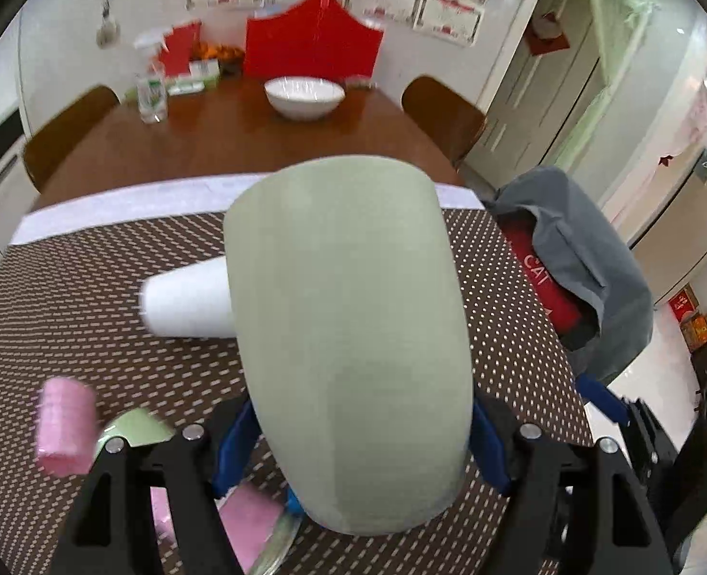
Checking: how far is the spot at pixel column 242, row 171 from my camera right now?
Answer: About 0.391 m from the camera.
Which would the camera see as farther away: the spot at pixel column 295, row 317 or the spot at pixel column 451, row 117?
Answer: The spot at pixel column 451, row 117 is deeper.
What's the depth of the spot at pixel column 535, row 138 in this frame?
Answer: Estimated at 1.611 m.
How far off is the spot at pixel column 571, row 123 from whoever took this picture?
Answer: That's 1.323 m.
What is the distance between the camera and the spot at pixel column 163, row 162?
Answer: 0.381 m.
